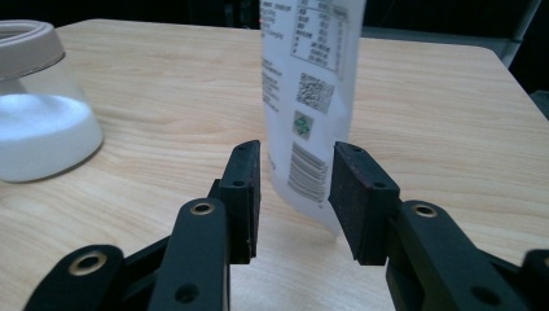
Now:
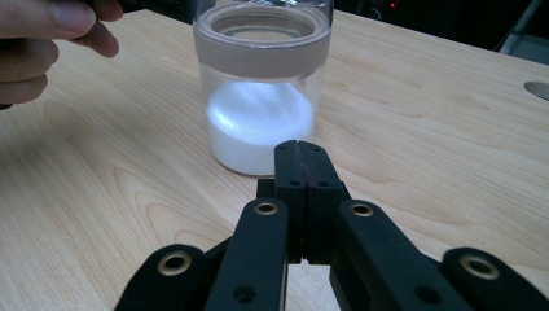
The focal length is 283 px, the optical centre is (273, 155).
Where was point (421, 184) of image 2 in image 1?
[198, 117]
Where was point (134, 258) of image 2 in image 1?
out of view
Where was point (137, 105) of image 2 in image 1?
out of view
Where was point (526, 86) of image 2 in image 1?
hidden
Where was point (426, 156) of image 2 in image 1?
[209, 101]
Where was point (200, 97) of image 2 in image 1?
hidden
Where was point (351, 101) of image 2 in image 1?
[162, 81]
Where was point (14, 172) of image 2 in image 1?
out of view
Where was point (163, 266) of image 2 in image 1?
on the gripper
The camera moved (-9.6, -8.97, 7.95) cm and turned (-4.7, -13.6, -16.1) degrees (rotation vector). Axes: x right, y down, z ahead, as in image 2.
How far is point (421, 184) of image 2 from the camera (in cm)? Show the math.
In image 1: (198, 117)
Lens distortion: small
Corrected for the turn = (198, 117) rotated by (4.7, 13.6, 16.1) degrees = (282, 85)
Parallax in x = 282 - 421 = -139 px
Pixels from centre = 282 - 273 = 9 px
Depth = (focal length * move right - pixels from centre * move ahead) / parallax = (283 * (-9.6) - 9 * 7.95) / (-139) = (-2716.8 - 71.55) / (-139) = -2788.35 / (-139) = 20.1 cm
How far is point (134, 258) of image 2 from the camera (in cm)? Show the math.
In image 1: out of view, so can't triangulate
Depth by eye ~ 15.0 cm
